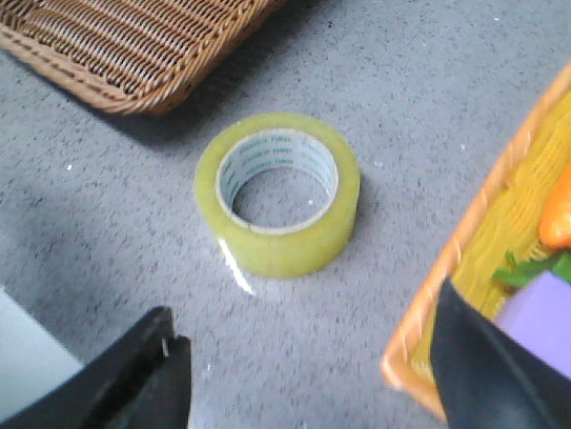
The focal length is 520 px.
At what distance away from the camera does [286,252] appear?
1.054ft

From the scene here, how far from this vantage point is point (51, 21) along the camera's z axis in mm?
465

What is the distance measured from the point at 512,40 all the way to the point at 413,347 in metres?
0.312

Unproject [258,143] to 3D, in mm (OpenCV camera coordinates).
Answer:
(-20, -51, 368)

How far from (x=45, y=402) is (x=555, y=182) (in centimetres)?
35.6

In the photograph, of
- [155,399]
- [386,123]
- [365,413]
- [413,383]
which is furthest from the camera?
[386,123]

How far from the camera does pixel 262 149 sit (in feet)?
1.234

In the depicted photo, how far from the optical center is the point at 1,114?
0.440m

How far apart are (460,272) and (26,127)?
1.171 feet

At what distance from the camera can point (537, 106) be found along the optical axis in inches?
13.35

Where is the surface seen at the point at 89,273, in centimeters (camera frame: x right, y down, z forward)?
(-13.7, 4.2, 37.1)

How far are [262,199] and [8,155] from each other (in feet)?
0.684

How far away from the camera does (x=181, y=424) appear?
113 mm

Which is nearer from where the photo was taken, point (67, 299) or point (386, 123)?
point (67, 299)

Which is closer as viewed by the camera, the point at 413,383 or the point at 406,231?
the point at 413,383

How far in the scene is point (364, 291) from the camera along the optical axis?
354mm

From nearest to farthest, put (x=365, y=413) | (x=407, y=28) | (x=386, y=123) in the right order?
(x=365, y=413), (x=386, y=123), (x=407, y=28)

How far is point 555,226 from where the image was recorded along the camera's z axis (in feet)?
1.067

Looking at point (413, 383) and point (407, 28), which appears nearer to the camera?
point (413, 383)

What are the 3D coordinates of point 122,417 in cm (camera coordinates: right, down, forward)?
(-2.5, 3.2, 8.3)

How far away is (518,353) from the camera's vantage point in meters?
0.087

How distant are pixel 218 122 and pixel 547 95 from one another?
0.802 ft

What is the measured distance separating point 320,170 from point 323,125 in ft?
0.119
